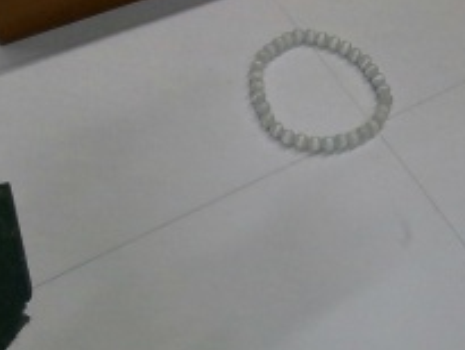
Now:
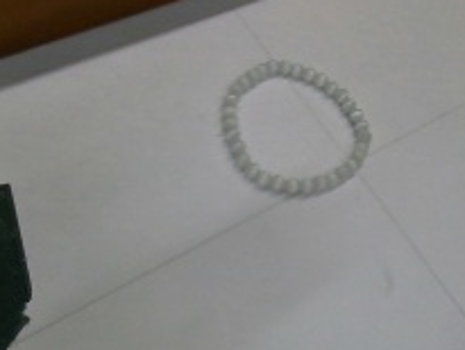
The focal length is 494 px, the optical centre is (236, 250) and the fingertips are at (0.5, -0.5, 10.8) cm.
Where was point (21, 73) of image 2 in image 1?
[66, 43]
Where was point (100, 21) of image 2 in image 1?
out of view
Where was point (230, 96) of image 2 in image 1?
[257, 62]
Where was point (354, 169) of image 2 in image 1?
[376, 129]
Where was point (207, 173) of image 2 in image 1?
[234, 132]
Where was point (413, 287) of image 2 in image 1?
[431, 239]
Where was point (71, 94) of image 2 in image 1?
[110, 61]
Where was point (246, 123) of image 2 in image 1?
[272, 87]
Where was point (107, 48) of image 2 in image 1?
[144, 20]
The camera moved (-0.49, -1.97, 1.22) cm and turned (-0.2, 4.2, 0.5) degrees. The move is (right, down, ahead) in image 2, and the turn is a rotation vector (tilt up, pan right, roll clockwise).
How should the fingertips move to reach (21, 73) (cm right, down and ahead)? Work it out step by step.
In image 1: (66, 43)
Lens distortion: small
Without the rotation = (66, 43) rotated by (0.2, -4.2, -0.5) degrees = (22, 37)
Parallax in y = 37 - 73 = -36 px
Pixels from centre = 37 - 250 = -213 px
Depth = (focal length × move down - pixels from centre × move ahead) / parallax = (494 × (-1.97) - (-213) × 1.22) / (-36) = (-973.18 - (-259.86)) / (-36) = -713.32 / (-36) = 19.8 cm
Right of the camera = (x - centre x) × depth / focal length = (21 - 236) × 19.8 / 494 = -8.6 cm
Down from the camera = (y - centre y) × depth / focal length = (73 - 250) × 19.8 / 494 = -7.1 cm
Offset = (right, down, depth) - fingertips = (-8.6, -7.1, 19.8) - (0.5, -0.5, 10.8) = (-9.1, -6.6, 9.0) cm
Would closing now pinch that exact spot? no
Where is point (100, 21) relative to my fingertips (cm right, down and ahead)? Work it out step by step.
In image 1: out of view, so can't triangulate
Depth ≈ 20.3 cm
Right of the camera = (x - centre x) × depth / focal length = (100 - 236) × 20.3 / 494 = -5.6 cm
Down from the camera = (y - centre y) × depth / focal length = (21 - 250) × 20.3 / 494 = -9.4 cm
Offset = (right, down, depth) - fingertips = (-5.6, -9.4, 20.3) - (0.5, -0.5, 10.8) = (-6.1, -8.9, 9.5) cm
Would closing now pinch that exact spot? no
